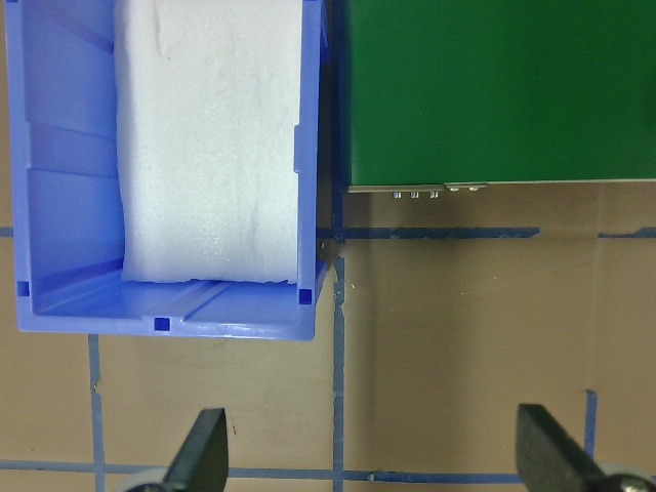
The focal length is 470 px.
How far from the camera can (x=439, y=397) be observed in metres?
0.45

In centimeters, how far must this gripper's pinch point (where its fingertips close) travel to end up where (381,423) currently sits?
31.9

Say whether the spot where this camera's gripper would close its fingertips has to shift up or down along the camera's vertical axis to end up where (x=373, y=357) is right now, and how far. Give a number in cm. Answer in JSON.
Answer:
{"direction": "down", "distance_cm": 4.8}

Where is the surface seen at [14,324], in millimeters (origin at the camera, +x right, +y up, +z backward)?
(-308, -77, -459)

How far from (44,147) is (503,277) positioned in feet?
1.26

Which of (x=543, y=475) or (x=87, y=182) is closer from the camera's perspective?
(x=543, y=475)

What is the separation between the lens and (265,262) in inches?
16.40

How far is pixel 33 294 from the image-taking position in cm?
32.1

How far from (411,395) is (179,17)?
395 millimetres

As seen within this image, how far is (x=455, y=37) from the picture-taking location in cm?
34.7

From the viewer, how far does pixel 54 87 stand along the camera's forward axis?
339 mm

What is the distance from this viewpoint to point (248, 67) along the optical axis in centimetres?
40.0

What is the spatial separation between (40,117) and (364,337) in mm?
314

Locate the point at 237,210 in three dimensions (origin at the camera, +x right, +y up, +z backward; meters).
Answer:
(-0.083, 0.030, -0.413)

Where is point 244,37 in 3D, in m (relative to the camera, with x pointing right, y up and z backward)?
(-0.074, 0.174, -0.397)

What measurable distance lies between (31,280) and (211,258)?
0.455 ft

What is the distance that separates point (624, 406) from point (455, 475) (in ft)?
0.57

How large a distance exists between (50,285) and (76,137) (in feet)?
0.38

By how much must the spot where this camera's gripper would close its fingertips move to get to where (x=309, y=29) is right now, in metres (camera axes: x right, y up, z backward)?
(-0.026, 0.193, -0.135)

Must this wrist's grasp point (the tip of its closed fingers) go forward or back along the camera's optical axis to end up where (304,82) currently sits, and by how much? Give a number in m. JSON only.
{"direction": "forward", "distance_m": 0.139}

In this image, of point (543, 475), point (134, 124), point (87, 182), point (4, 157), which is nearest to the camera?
point (543, 475)

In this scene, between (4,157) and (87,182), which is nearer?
(87,182)

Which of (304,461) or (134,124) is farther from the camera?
(304,461)

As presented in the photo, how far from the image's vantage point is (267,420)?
0.46m

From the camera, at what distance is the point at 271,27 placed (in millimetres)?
395

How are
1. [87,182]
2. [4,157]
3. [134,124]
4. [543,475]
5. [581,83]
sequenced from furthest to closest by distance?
[4,157]
[134,124]
[87,182]
[581,83]
[543,475]

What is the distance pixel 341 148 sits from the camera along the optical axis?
368 mm
